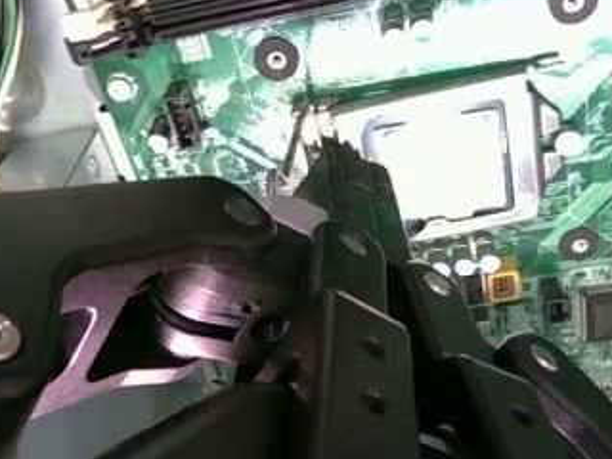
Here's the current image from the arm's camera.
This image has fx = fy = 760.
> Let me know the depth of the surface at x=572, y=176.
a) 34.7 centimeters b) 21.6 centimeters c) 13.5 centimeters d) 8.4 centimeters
b)
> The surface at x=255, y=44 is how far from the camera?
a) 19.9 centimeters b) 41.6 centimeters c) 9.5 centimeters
a)
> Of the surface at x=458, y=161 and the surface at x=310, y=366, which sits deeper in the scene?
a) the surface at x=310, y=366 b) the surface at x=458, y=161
b)
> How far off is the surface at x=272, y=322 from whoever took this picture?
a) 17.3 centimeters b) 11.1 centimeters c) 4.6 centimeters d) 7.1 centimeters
b)
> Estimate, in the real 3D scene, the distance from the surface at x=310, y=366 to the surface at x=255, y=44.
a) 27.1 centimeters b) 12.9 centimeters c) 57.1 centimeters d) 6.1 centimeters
b)
